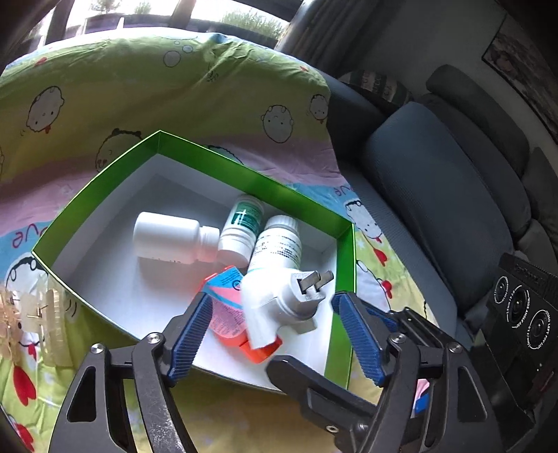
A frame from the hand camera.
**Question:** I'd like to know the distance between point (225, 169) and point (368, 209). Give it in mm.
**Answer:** About 391 millimetres.

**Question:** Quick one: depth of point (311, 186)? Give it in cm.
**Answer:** About 41.2 centimetres.

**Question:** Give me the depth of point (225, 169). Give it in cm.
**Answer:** About 23.7 centimetres.

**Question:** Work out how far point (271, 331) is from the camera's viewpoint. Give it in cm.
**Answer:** About 14.2 centimetres.

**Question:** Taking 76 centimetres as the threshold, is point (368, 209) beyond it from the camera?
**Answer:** No.

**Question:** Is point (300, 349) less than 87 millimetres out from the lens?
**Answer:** No.

